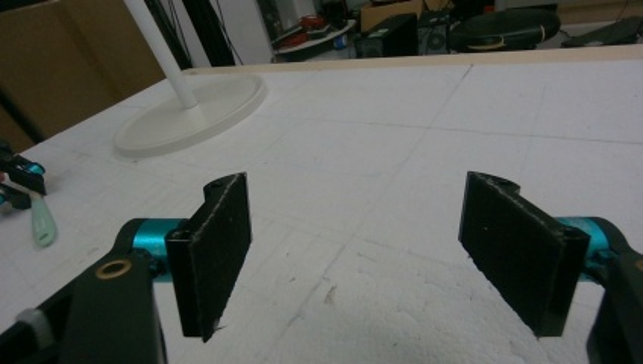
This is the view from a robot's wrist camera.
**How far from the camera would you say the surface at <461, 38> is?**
Around 101.7 cm

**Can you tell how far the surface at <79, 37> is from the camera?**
Around 144.4 cm

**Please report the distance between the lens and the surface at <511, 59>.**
Around 32.5 cm

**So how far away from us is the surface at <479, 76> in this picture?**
Around 31.3 cm

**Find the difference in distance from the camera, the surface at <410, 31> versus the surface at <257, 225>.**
Around 133.8 cm

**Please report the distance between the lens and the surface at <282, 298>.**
Around 17.1 cm

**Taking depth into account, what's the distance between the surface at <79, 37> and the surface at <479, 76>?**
Around 174.7 cm

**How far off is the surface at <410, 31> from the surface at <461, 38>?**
Around 61.0 cm

